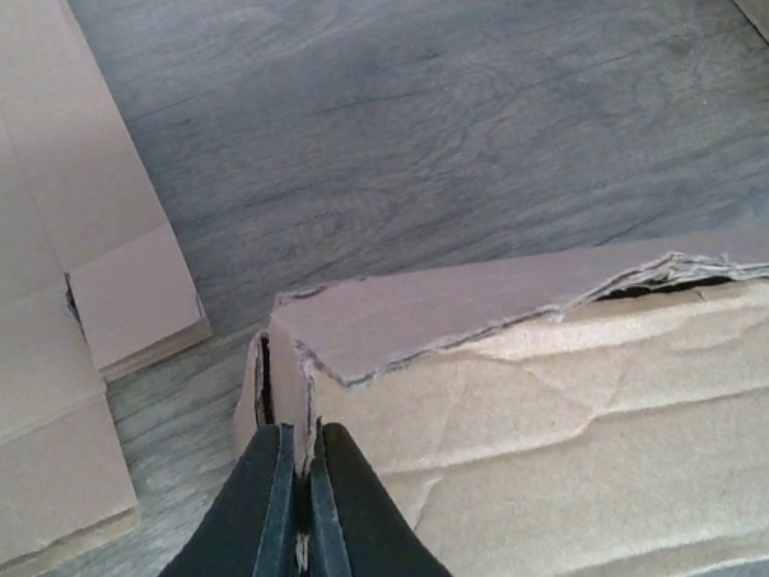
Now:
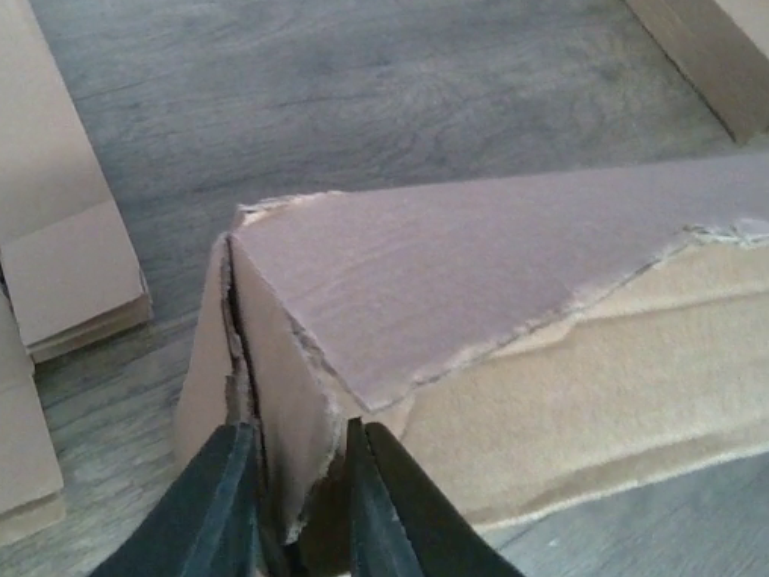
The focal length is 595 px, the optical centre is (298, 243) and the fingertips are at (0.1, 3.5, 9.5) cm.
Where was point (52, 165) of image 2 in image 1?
[110, 190]
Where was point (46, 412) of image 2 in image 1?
[118, 427]
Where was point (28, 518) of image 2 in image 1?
[108, 529]
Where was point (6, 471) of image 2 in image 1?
[87, 488]
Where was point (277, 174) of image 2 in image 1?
[326, 184]
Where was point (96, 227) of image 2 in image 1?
[154, 252]
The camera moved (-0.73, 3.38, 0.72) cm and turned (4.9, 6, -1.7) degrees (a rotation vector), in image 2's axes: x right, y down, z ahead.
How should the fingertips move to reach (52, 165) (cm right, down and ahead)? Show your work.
Match in image 1: (110, 190)
Lens distortion: small
Without the rotation = (110, 190) rotated by (-4.9, -6, 1.7) degrees = (41, 233)
Disparity in y = 233 − 165 = 68 px
Pixels from centre = 233 − 243 = -10 px
Depth = (focal length × move down − pixels from centre × move ahead) ÷ disparity = (595 × 3.38 − (-10) × 0.72) ÷ 68 = (2011.1 − (-7.2)) ÷ 68 = 2018.3 ÷ 68 = 29.7 cm
Right of the camera = (x − centre x) × depth ÷ focal length = (52 − 298) × 29.7 ÷ 595 = -12.3 cm
Down from the camera = (y − centre y) × depth ÷ focal length = (165 − 243) × 29.7 ÷ 595 = -3.9 cm
Offset = (right, down, depth) − fingertips = (-12.3, -3.9, 29.7) − (0.1, 3.5, 9.5) = (-12.4, -7.4, 20.2) cm
Between the fingers? no
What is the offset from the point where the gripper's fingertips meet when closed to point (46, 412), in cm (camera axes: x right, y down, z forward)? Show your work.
Match in image 1: (118, 427)
Lens distortion: small
Without the rotation = (118, 427) rotated by (-4.9, -6, 1.7) degrees = (34, 486)
Disparity in y = 486 − 412 = 74 px
Pixels from centre = 486 − 243 = 243 px
Depth = (focal length × move down − pixels from centre × move ahead) ÷ disparity = (595 × 3.38 − 243 × 0.72) ÷ 74 = (2011.1 − 174.96) ÷ 74 = 1836.14 ÷ 74 = 24.8 cm
Right of the camera ≈ -10.7 cm
Down from the camera ≈ 7.2 cm
Offset = (right, down, depth) − fingertips = (-10.7, 7.2, 24.8) − (0.1, 3.5, 9.5) = (-10.8, 3.7, 15.3) cm
Between the fingers? no
